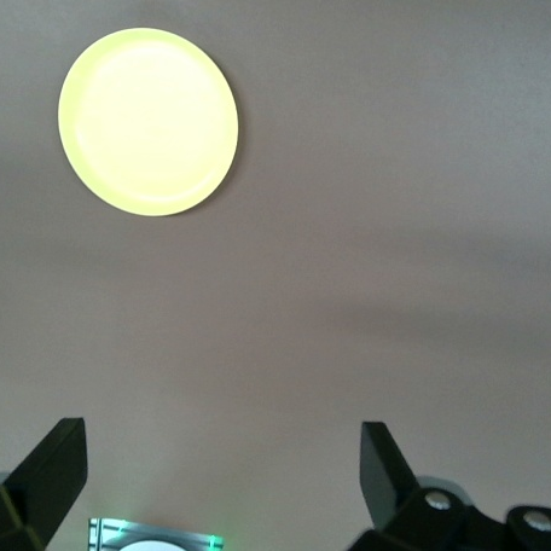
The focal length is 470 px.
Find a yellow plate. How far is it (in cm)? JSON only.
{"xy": [148, 110], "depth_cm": 48.3}
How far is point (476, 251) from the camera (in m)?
0.520
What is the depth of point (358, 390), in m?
0.583
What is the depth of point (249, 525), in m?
0.662
